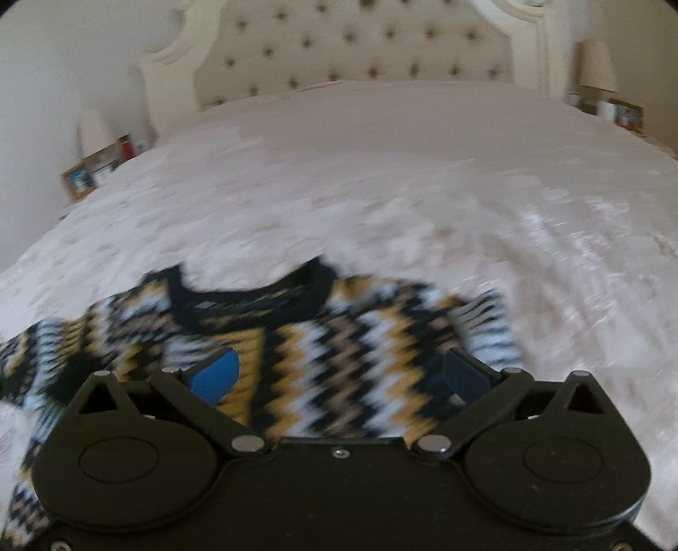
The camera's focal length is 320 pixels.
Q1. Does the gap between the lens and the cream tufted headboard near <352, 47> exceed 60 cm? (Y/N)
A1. Y.

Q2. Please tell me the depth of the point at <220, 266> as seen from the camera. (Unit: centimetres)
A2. Approximately 32.6 cm.

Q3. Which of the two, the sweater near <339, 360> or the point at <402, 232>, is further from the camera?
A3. The point at <402, 232>.

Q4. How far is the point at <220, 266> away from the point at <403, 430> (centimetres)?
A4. Approximately 25.7 cm.

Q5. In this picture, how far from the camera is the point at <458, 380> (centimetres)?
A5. Approximately 11.1 cm.

